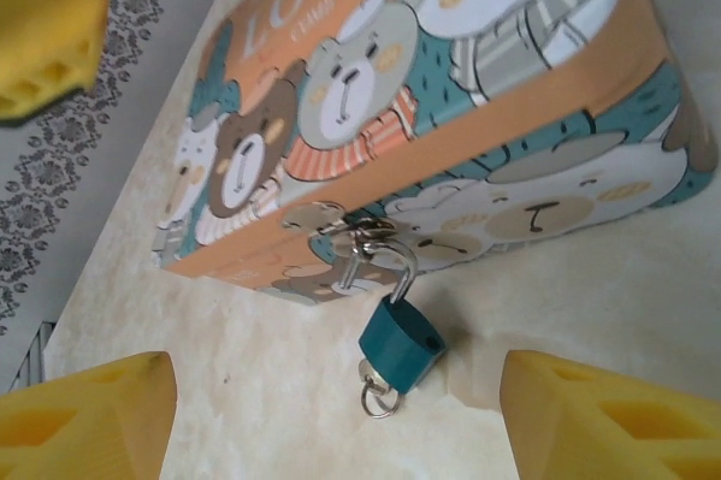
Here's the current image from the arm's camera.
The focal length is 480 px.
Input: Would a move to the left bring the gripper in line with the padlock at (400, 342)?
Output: No
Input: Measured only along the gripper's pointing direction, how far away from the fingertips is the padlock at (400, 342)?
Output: About 44 millimeters
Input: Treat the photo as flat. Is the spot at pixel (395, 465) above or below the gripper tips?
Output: Below
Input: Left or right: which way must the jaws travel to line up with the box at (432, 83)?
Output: Right
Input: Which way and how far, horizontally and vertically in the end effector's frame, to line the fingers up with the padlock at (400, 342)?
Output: Right 19 millimeters, then down 32 millimeters
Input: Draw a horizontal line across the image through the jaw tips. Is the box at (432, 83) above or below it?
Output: Above
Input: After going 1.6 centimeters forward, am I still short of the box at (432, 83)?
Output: Yes
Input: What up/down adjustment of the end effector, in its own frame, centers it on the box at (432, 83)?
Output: Up 51 millimeters
